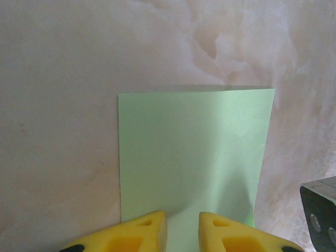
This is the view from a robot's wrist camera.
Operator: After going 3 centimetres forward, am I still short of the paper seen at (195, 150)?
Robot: No
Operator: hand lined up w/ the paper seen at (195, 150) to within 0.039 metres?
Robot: Yes
